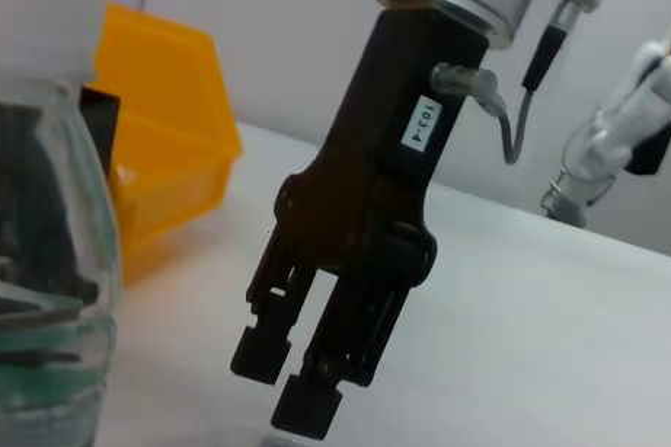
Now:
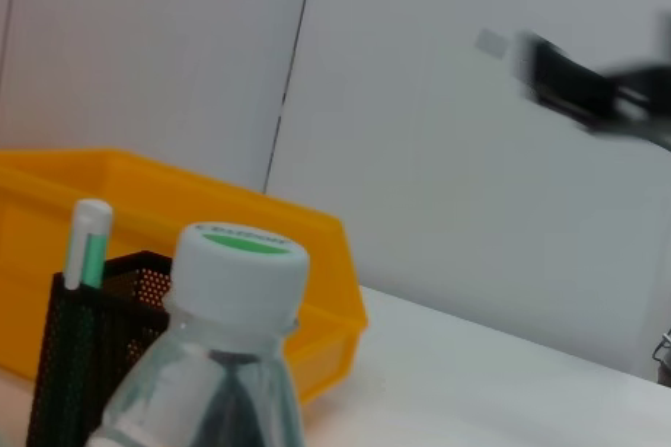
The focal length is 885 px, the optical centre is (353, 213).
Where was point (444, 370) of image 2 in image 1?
hidden
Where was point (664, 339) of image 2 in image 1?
[552, 188]
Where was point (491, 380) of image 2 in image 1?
hidden
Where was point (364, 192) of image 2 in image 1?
[247, 22]
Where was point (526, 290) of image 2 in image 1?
hidden
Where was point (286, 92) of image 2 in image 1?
out of view
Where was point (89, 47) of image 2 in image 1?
out of view
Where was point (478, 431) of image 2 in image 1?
hidden
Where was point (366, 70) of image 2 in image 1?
out of view
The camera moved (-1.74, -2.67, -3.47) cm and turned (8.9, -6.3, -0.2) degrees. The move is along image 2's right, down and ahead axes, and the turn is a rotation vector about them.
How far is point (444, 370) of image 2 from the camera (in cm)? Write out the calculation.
In image 1: hidden, so can't triangulate
Depth ≈ 69.7 cm
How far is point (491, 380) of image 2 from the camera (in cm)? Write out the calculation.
In image 1: hidden, so can't triangulate
Depth ≈ 69.9 cm
